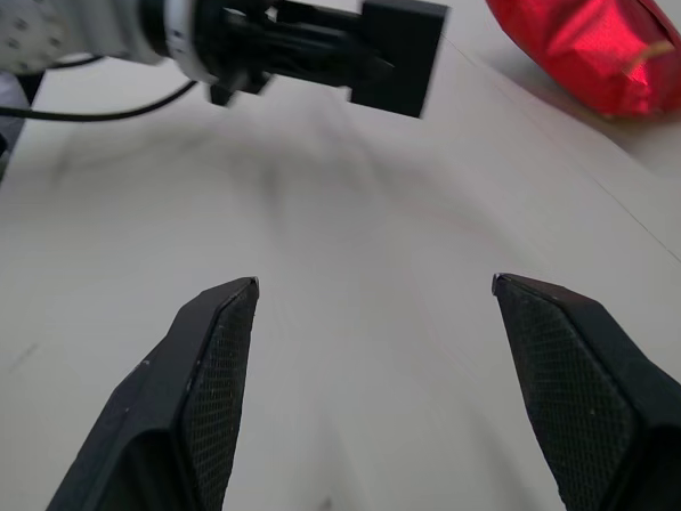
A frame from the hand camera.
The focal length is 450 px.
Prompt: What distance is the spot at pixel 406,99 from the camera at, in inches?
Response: About 9.7 in.

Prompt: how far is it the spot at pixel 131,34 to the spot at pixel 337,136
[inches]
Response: Around 5.7 in, point to point.

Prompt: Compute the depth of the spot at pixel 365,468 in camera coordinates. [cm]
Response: The depth is 16.6 cm.

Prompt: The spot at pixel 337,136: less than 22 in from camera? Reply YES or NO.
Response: YES.

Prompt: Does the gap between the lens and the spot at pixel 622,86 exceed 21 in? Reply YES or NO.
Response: NO.

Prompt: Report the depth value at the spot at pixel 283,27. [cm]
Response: Somewhere near 22.2 cm.

